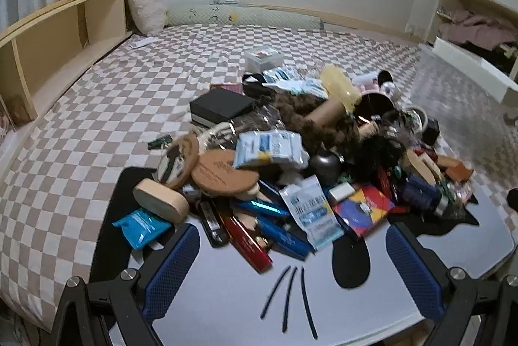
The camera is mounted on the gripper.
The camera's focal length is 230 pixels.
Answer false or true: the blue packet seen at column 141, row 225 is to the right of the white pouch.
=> False
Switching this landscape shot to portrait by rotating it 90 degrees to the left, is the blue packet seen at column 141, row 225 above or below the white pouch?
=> Below
